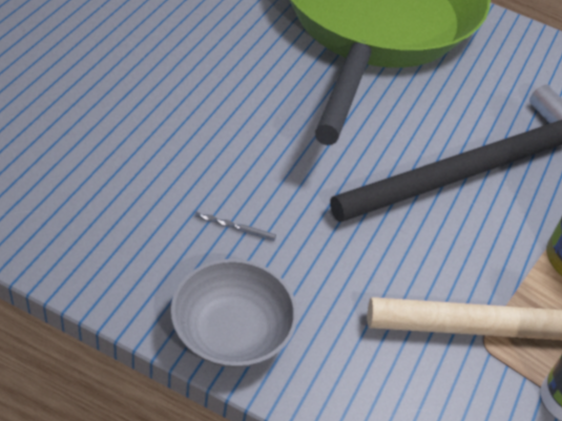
Q: From where the camera is, is the point at (323, 367) the more distant one compared to the point at (353, 67)? Return a boolean.
A: False
Q: Give me the depth of the point at (190, 306). In meters, please.
A: It's about 0.699 metres away.
Q: I'd like the distance from the camera to the bowl seen at (234, 313). In meters, please.
A: The bowl seen at (234, 313) sits about 0.708 metres away.
